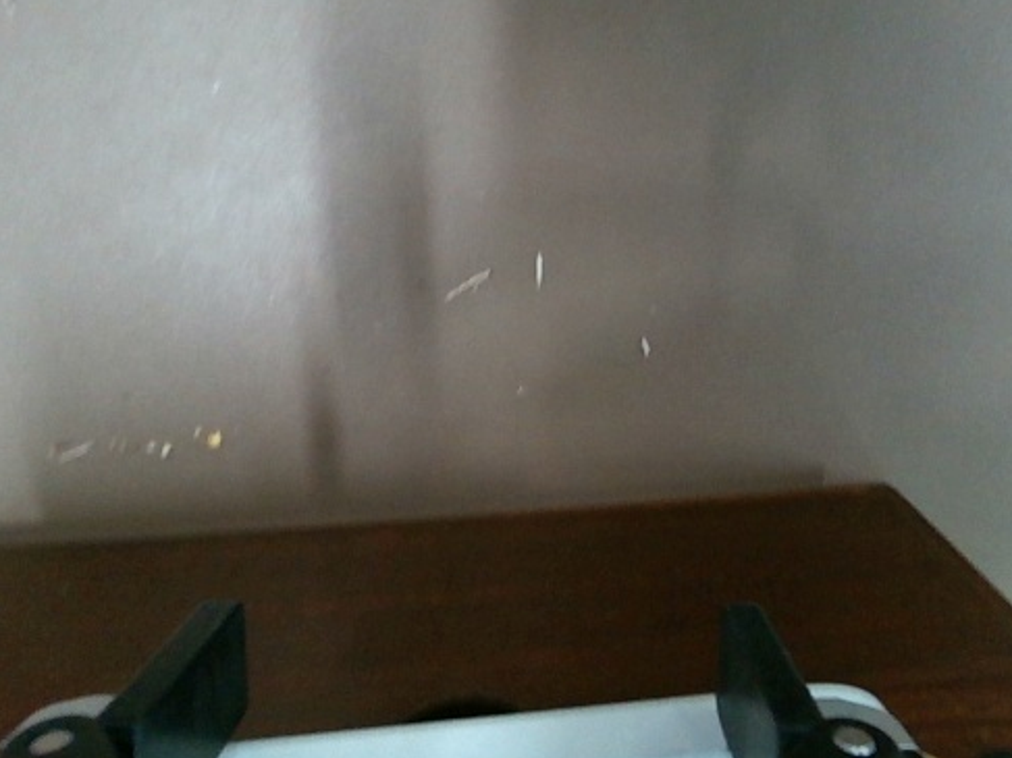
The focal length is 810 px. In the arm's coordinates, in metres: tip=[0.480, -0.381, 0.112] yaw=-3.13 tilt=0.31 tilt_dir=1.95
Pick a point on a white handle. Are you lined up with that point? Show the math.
White handle: at (485, 752)
Spot straight below the gripper: (461, 374)
Error right in the image ≈ -0.001 m
Error up in the image ≈ -0.009 m
Image right, in the arm's axes = (cos(yaw), sin(yaw)) = (cos(-3.13), sin(-3.13)) = (-1.000, -0.012)
Image up, in the arm's axes = (-sin(yaw), cos(yaw)) = (0.012, -1.000)
Move = error right × image right + error up × image up = -0.001 × (-1.000, -0.012) + (-0.009) × (0.012, -1.000) = (0.001, 0.009) m
Goal = tip + move = (0.480, -0.381) + (0.001, 0.009) = (0.481, -0.372) m
Length of the move = √(0.001² + 0.009²) = 0.009 m
Lined up (within 0.02 m)? 0.009 < 0.02, so yes
